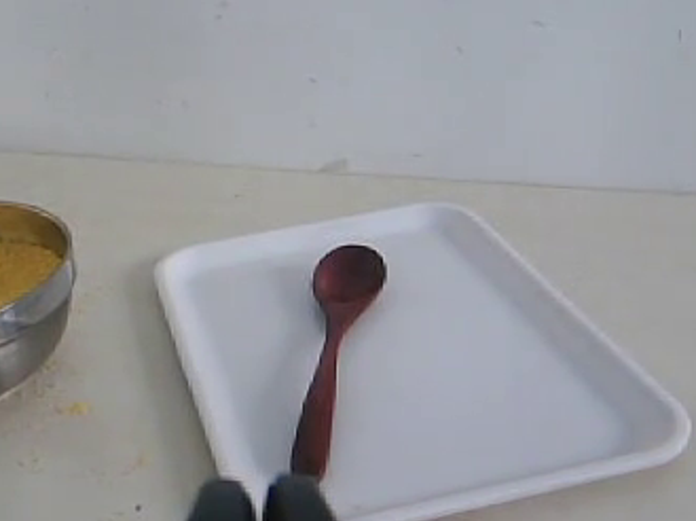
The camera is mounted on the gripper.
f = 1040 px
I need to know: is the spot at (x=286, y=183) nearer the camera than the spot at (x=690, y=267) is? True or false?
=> False
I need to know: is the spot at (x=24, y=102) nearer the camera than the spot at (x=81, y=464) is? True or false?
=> False
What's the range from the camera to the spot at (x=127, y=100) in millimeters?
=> 733
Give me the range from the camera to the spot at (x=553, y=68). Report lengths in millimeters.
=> 647
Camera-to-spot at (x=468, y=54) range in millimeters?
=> 655
